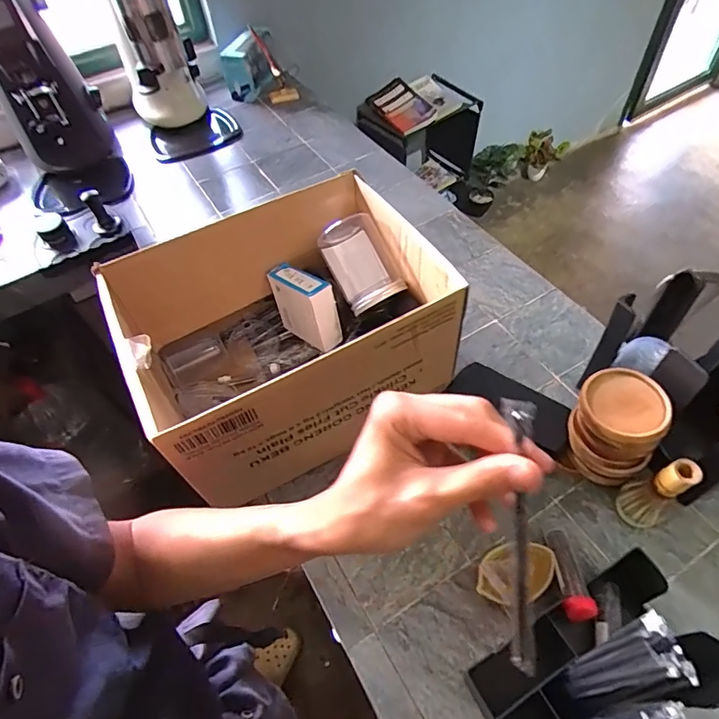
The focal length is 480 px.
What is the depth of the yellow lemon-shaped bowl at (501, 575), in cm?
59.6
